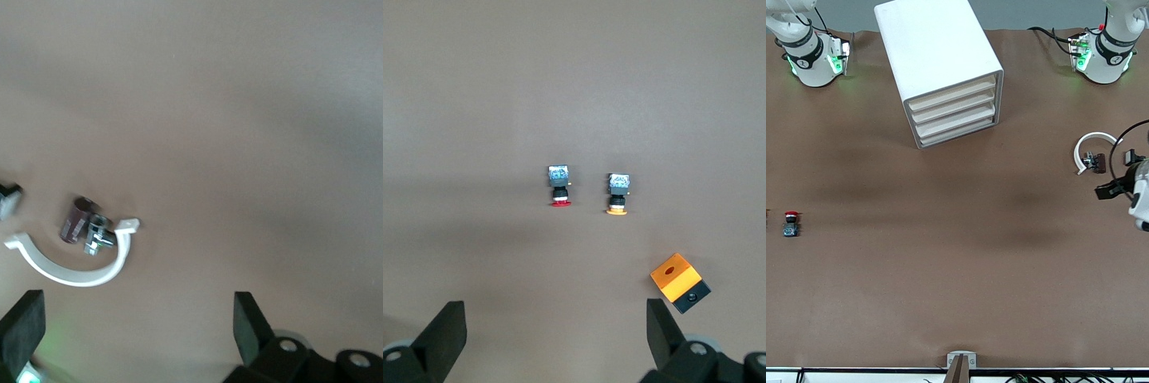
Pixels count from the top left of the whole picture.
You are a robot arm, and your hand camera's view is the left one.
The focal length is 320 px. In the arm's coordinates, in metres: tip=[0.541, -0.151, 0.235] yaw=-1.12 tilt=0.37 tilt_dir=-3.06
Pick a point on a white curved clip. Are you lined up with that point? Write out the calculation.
White curved clip: pixel (77, 274)
Where the gripper would land: (178, 154)
Gap right in the picture ≈ -0.152 m
Gap up in the picture ≈ -0.197 m
Picture right, in the arm's axes = (cos(yaw), sin(yaw)) = (cos(-1.12), sin(-1.12)) = (0.436, -0.900)
Picture up, in the arm's axes = (-sin(yaw), cos(yaw)) = (0.900, 0.436)
Move = gap right × picture right + gap up × picture up = -0.152 × (0.436, -0.900) + (-0.197) × (0.900, 0.436) = (-0.244, 0.051) m
Target = tip + move = (0.541, -0.151) + (-0.244, 0.051) = (0.297, -0.100) m
Length of the move = √((-0.244)² + 0.051²) = 0.249 m
Lined up (within 0.02 m)? 0.249 ≥ 0.02, so no
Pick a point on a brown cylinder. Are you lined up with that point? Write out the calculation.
Brown cylinder: pixel (77, 221)
Where the gripper would land: (178, 154)
Gap right in the picture ≈ -0.129 m
Gap up in the picture ≈ -0.087 m
Picture right, in the arm's axes = (cos(yaw), sin(yaw)) = (cos(-1.12), sin(-1.12)) = (0.436, -0.900)
Picture up, in the arm's axes = (-sin(yaw), cos(yaw)) = (0.900, 0.436)
Move = gap right × picture right + gap up × picture up = -0.129 × (0.436, -0.900) + (-0.087) × (0.900, 0.436) = (-0.135, 0.078) m
Target = tip + move = (0.541, -0.151) + (-0.135, 0.078) = (0.406, -0.073) m
Length of the move = √((-0.135)² + 0.078²) = 0.156 m
Lined up (within 0.02 m)? 0.156 ≥ 0.02, so no
